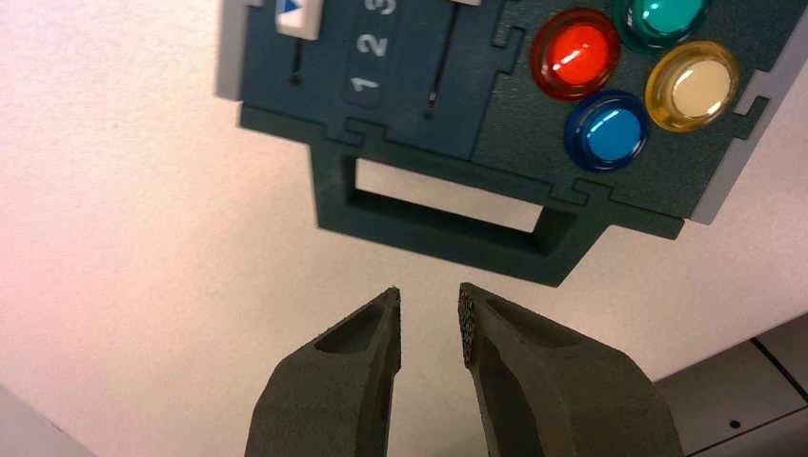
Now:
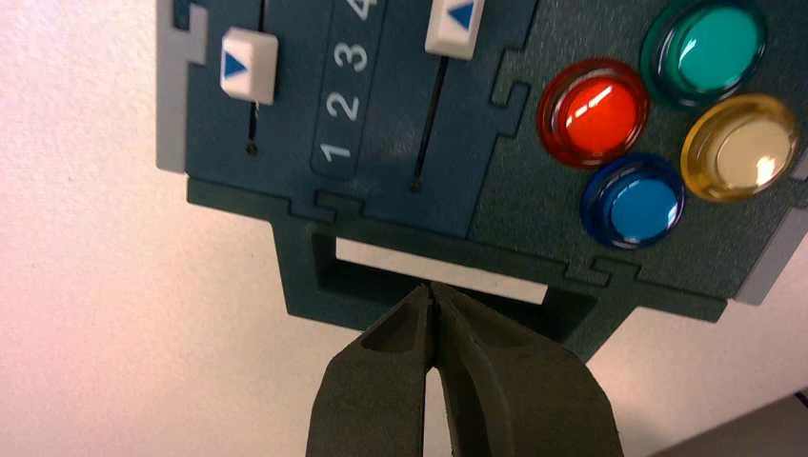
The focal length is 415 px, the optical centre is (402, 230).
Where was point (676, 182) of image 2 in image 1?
[641, 113]
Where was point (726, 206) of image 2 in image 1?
[682, 135]
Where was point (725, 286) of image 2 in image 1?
[682, 206]
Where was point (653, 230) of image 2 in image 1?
[623, 156]
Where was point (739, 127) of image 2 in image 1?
[691, 68]
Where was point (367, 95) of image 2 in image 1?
[393, 36]
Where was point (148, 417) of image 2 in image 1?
[174, 350]
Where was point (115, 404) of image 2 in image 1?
[145, 337]
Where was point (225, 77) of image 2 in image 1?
[280, 16]
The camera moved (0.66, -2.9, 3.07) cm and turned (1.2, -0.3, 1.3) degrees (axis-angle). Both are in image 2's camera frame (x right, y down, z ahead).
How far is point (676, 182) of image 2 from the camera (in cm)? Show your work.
In image 1: (641, 113)
Lens distortion: small
With the camera's turn undone = (641, 113) rotated by (-1.2, 0.3, -1.3) degrees = (640, 117)
Parallax in y = 117 - 182 = -65 px
Pixels from centre = 117 - 230 = -113 px
Depth = (focal length * move down - pixels from centre * move ahead) / parallax = (415 * (-2.9) - (-113) * 3.07) / (-65) = (-1203.5 - (-346.91)) / (-65) = -856.59 / (-65) = 13.2 cm
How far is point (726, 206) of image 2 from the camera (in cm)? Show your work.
In image 1: (682, 135)
Lens distortion: small
With the camera's turn undone = (682, 135) rotated by (-1.2, 0.3, -1.3) degrees = (682, 137)
Parallax in y = 137 - 206 = -69 px
Pixels from centre = 137 - 230 = -93 px
Depth = (focal length * move down - pixels from centre * move ahead) / parallax = (415 * (-2.9) - (-93) * 3.07) / (-69) = (-1203.5 - (-285.51)) / (-69) = -917.99 / (-69) = 13.3 cm
